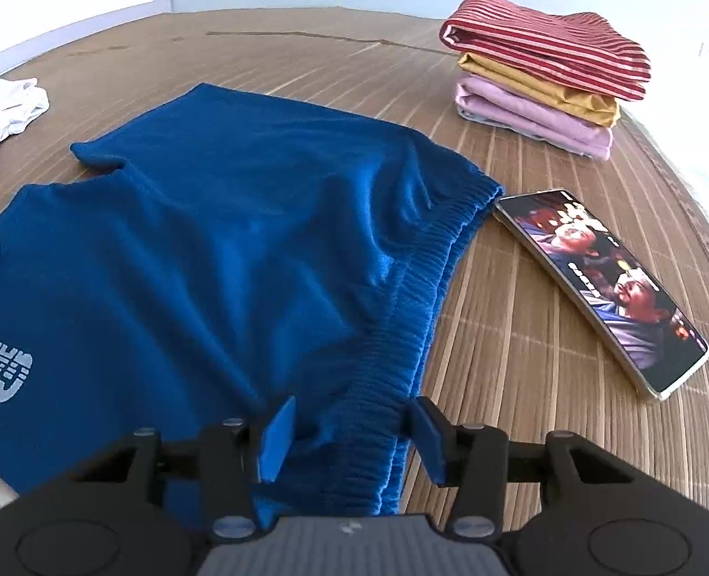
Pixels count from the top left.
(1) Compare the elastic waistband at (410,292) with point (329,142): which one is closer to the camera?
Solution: The elastic waistband at (410,292).
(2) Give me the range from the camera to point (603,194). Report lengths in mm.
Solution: 308 millimeters.
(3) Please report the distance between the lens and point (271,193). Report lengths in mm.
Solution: 260 millimeters.
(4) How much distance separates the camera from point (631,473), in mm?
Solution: 63 millimeters.
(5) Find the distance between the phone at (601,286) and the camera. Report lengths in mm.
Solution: 208 millimeters.
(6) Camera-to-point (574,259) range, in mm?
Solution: 222 millimeters.
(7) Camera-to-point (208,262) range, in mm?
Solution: 211 millimeters.
